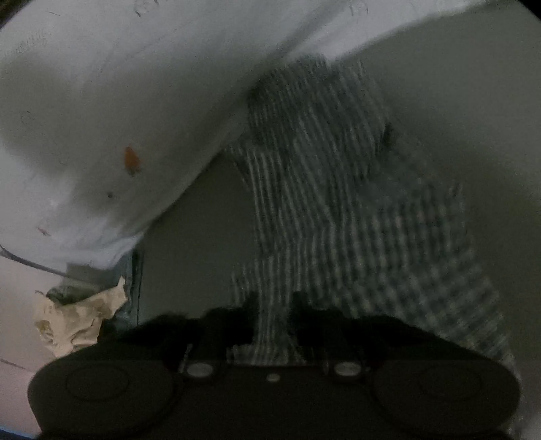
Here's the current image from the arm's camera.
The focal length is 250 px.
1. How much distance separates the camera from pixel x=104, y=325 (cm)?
59 cm
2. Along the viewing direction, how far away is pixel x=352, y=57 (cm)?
29 cm
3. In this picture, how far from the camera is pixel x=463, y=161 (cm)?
16 cm
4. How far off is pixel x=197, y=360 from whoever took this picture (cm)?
6 cm
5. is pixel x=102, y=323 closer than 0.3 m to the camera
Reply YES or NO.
NO
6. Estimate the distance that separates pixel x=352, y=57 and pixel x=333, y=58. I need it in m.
0.03 m
